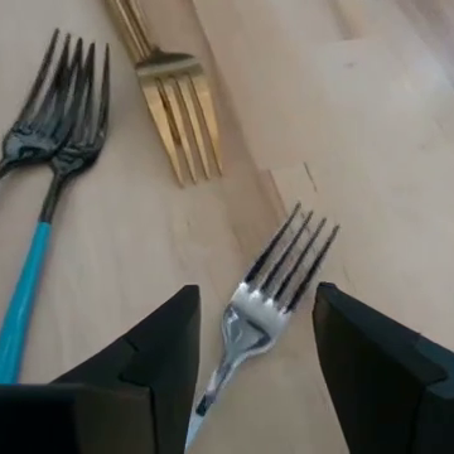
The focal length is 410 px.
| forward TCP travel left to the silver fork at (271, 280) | 4 cm. |
